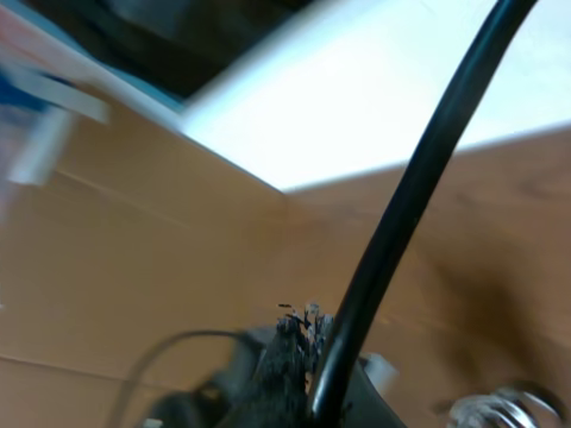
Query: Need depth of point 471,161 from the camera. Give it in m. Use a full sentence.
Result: Looking through the camera, point 471,161 is about 0.702 metres away.
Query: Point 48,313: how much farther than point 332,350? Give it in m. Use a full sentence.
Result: With point 332,350 set to zero depth, point 48,313 sits at 0.752 metres.
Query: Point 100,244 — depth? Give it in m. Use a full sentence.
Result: The camera sees point 100,244 at a depth of 0.893 metres.
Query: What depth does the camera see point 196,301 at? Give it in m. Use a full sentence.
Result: From the lens, point 196,301 is about 1.017 metres away.
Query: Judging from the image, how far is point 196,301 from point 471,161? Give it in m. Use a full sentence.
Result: As the crow flies, point 196,301 to point 471,161 is 0.734 metres.
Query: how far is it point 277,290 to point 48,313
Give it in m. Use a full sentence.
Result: A straight line from point 277,290 to point 48,313 would be 0.510 metres long.
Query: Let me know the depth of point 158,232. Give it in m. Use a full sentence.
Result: The depth of point 158,232 is 0.974 metres.
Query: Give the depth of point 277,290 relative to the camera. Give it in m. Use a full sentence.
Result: The depth of point 277,290 is 1.003 metres.
